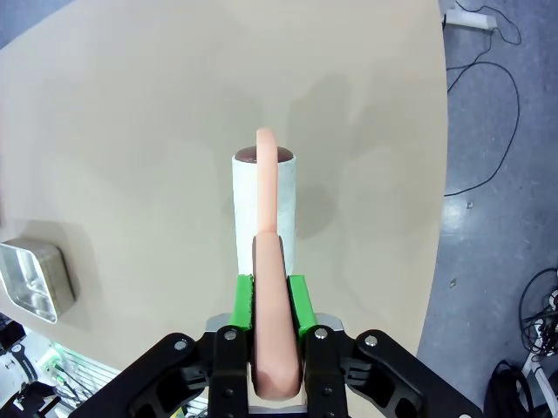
**Is the roll at (248, 200) more than 0.14 m from where the picture was taken?**
Yes

**From the camera, how far is the spot at (444, 212)? Tell me briefly.**
1.081 m or so.

**What's the distance from my viewpoint to the spot at (92, 372)? Answer in a sentence.**
The depth is 0.740 m.

